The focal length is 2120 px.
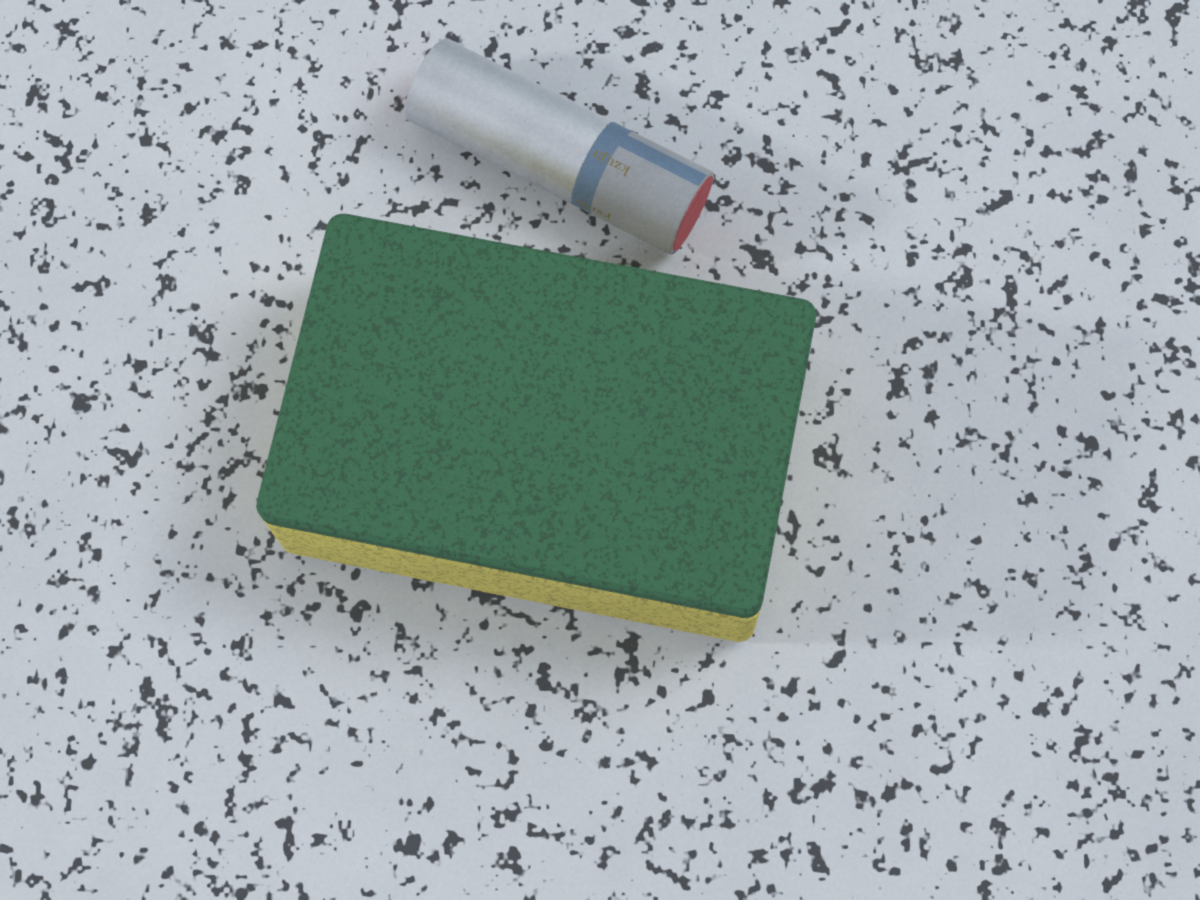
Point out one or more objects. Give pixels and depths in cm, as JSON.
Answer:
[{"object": "battery", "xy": [558, 145], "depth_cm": 47.5}]

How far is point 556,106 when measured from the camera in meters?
0.478

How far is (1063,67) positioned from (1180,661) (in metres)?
0.143

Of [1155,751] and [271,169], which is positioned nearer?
[1155,751]

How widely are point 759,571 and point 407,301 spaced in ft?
0.310

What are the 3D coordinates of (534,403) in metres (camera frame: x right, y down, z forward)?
(-0.014, -0.010, 0.445)

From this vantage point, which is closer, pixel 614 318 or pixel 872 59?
pixel 614 318

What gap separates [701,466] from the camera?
17.34 inches

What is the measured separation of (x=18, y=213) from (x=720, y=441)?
17.8 centimetres

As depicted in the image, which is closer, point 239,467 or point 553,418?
point 553,418

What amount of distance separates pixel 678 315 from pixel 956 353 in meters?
0.073

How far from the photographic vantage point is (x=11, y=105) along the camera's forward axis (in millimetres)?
502

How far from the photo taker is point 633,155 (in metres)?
0.474

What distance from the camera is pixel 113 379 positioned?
0.484 metres

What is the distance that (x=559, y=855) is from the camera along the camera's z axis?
454mm

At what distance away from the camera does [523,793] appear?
45.7 centimetres

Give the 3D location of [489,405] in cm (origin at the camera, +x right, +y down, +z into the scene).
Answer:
(-2.3, -0.9, 44.5)

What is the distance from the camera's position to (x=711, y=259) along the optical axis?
0.489 metres
